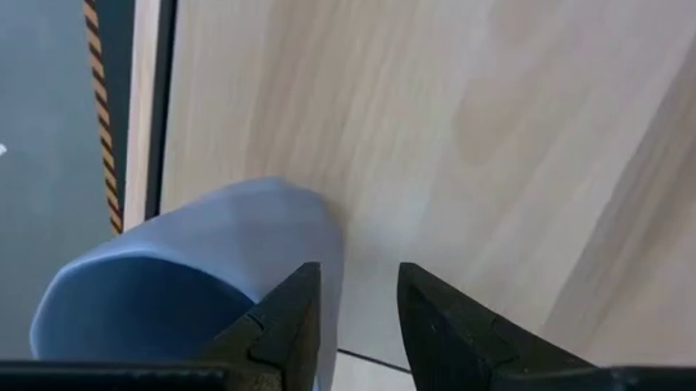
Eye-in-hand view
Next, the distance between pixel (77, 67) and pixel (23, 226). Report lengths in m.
0.572 meters
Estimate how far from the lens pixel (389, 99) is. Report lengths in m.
0.171 meters
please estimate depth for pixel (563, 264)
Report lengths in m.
0.182 meters
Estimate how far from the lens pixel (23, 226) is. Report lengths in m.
1.258 meters
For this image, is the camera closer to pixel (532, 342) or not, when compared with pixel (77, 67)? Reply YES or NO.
YES
